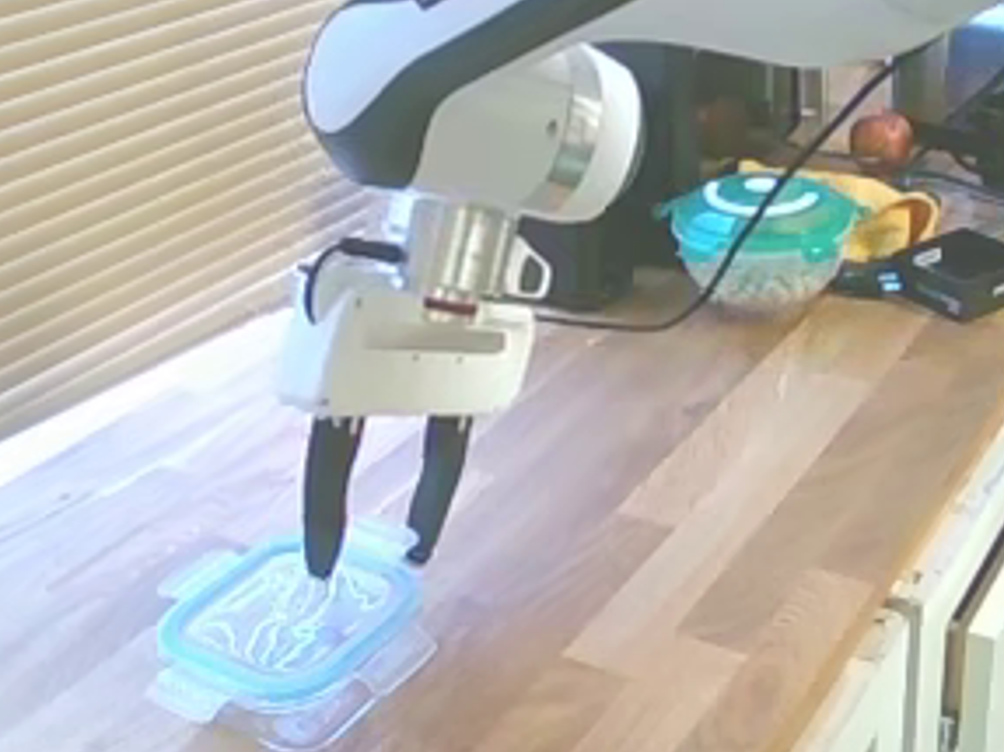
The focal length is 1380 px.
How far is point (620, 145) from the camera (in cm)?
71.2
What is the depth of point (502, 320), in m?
0.861
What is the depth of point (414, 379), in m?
0.801
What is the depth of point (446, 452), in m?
0.860
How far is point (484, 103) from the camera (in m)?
0.663
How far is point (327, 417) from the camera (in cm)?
77.1
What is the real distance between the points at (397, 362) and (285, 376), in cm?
6.9
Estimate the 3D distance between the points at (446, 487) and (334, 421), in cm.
12.0
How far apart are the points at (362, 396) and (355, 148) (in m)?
0.165
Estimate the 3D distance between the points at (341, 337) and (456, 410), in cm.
13.6
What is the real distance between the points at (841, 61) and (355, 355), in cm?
31.8
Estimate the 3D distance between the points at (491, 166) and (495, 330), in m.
0.199
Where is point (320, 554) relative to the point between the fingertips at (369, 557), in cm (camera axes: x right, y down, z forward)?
-2.1, -0.9, -4.3
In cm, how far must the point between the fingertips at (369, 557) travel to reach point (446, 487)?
6.6
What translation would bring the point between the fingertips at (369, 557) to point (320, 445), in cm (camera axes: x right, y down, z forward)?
-1.8, -7.2, -5.6
